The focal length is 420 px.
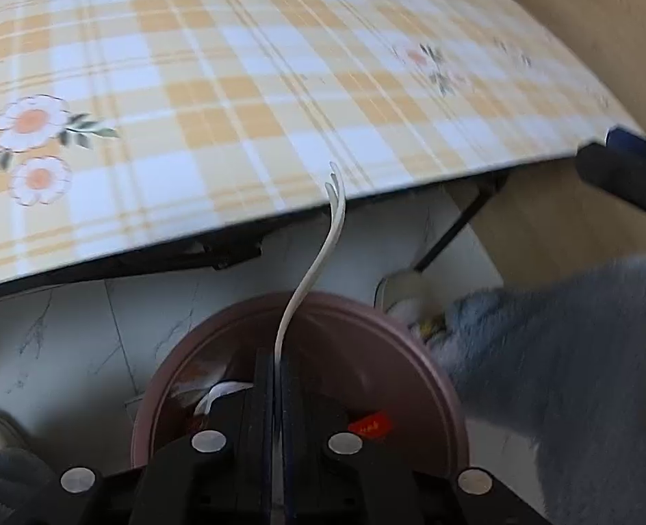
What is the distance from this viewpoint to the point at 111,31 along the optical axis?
20.1 centimetres

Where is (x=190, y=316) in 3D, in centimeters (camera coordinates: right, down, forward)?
(-20.8, 8.7, 64.1)

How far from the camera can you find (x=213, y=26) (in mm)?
231

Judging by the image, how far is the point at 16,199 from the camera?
133 millimetres

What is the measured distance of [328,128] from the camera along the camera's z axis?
21.2cm

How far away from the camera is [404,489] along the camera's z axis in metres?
0.066

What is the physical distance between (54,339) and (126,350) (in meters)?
0.117

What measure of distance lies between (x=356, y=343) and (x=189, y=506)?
1.053ft

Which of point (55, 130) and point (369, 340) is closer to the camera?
point (55, 130)

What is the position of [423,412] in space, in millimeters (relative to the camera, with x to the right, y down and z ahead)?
(92, 133, 353)

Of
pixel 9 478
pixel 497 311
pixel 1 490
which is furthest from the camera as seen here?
pixel 497 311

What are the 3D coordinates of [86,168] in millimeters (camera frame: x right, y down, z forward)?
(-97, -39, 152)

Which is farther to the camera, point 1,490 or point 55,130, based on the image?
point 1,490

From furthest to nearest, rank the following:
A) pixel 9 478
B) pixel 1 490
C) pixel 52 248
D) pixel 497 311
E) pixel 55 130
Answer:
pixel 497 311, pixel 9 478, pixel 1 490, pixel 55 130, pixel 52 248

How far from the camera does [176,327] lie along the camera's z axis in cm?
62.5

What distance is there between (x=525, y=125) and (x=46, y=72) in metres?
0.339

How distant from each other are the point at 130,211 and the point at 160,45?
0.121m

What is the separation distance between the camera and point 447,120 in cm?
25.9

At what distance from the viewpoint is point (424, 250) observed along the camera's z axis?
2.894ft

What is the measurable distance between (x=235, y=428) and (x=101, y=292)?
615 millimetres

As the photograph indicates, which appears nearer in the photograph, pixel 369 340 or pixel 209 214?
pixel 209 214

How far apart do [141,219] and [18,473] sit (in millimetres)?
288

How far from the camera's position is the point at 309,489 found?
7.1 cm
